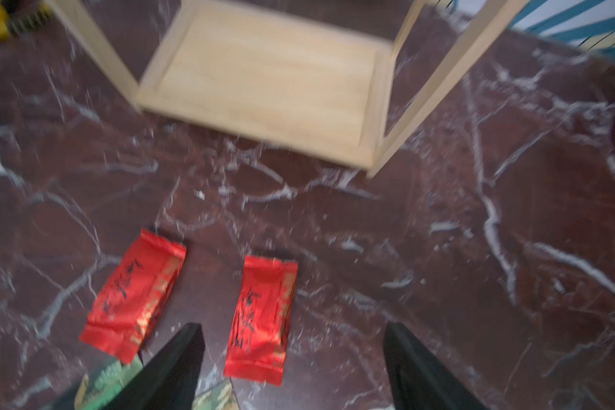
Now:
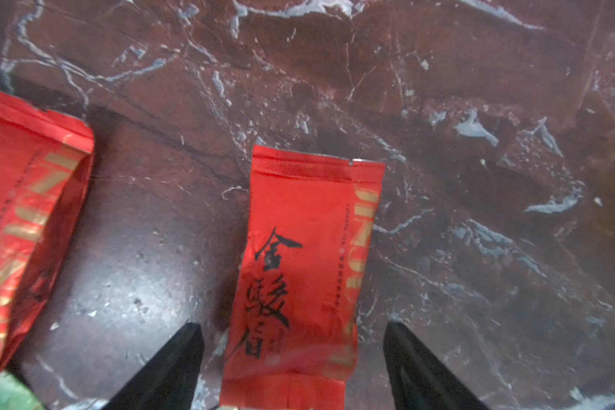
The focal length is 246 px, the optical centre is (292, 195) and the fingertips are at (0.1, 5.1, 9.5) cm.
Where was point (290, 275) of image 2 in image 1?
[255, 309]
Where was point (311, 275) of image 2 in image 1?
[263, 309]
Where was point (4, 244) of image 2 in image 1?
[152, 292]
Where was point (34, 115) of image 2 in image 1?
[165, 243]
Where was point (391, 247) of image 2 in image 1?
[309, 303]
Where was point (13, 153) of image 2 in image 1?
[158, 258]
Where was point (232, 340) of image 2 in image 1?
[231, 340]
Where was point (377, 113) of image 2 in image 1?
[302, 239]
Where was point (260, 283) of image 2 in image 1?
[243, 311]
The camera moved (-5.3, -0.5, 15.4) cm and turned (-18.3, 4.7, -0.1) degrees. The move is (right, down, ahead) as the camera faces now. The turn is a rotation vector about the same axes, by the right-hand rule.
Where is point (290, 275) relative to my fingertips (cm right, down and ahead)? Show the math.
Match in image 1: (255, 309)
Lens distortion: small
Without the rotation = (255, 309) rotated by (18.3, -4.7, 0.1) degrees = (238, 224)
Parallax in x = 238 - 290 = -52 px
Pixels from centre = 238 - 292 = -54 px
Depth = (focal length * move right - pixels from centre * move ahead) / parallax = (246 * (-5.3) - (-54) * 15.4) / (-52) = (-1303.8 - (-831.6)) / (-52) = -472.2 / (-52) = 9.1 cm
Right of the camera ~ -0.1 cm
Down from the camera ~ 2.7 cm
From the fingertips = (right, down, depth) - fingertips = (-0.1, 2.7, 9.1) - (0.1, 5.1, 9.5) = (-0.2, -2.4, -0.4) cm
Between the fingers? no
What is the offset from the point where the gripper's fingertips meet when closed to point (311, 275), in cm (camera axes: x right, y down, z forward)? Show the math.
Match in image 1: (263, 309)
Lens distortion: small
Without the rotation = (263, 309) rotated by (18.3, -4.7, 0.1) degrees = (245, 224)
Parallax in x = 245 - 311 = -66 px
Pixels from centre = 245 - 292 = -47 px
Depth = (focal length * move right - pixels from centre * move ahead) / parallax = (246 * (-5.3) - (-47) * 15.4) / (-66) = (-1303.8 - (-723.8)) / (-66) = -580 / (-66) = 8.8 cm
Right of the camera ~ 0.7 cm
Down from the camera ~ 2.6 cm
From the fingertips = (right, down, depth) - fingertips = (0.7, 2.6, 8.8) - (0.1, 5.1, 9.5) = (0.6, -2.5, -0.7) cm
Between the fingers? no
